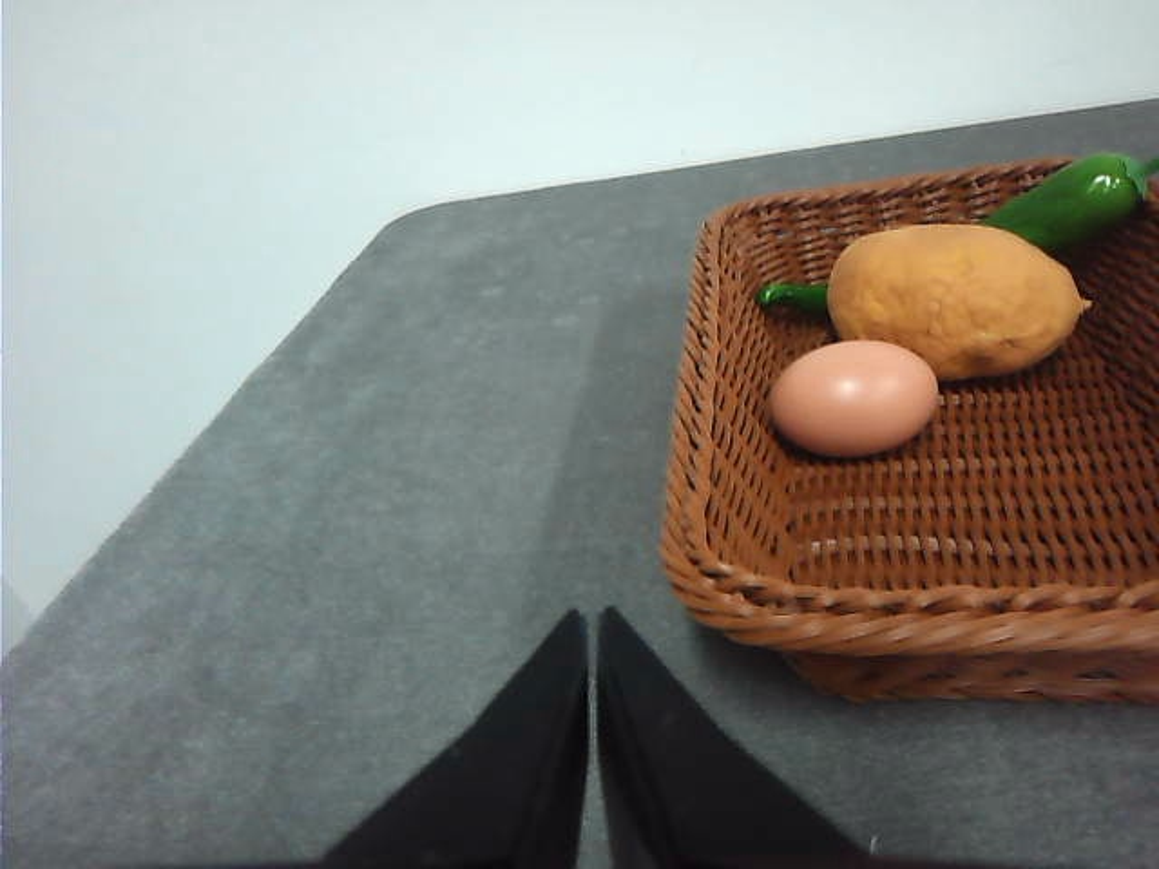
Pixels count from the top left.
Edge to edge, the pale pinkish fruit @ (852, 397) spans 0.060 meters.
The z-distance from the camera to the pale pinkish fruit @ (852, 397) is 0.292 meters.
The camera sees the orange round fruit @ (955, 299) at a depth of 0.307 meters.
